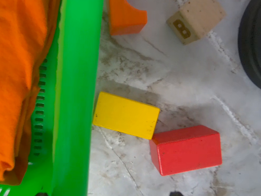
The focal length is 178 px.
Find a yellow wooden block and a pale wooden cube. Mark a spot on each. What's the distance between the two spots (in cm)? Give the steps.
Yellow wooden block: pixel (125, 115), depth ≈ 16.5 cm
Pale wooden cube: pixel (196, 15), depth ≈ 14.6 cm
Gap across the image ≈ 9.7 cm
Depth gap = 16.5 − 14.6 = 1.9 cm
Distance = √(gap across the image² + depth gap²) = √(9.7² + 1.9²) = 9.9 cm
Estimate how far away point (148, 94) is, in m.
0.18
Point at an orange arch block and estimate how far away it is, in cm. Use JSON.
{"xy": [118, 10], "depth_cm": 14.2}
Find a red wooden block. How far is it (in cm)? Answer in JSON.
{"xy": [186, 149], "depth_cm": 15.6}
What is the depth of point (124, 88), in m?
0.18
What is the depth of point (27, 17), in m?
0.13
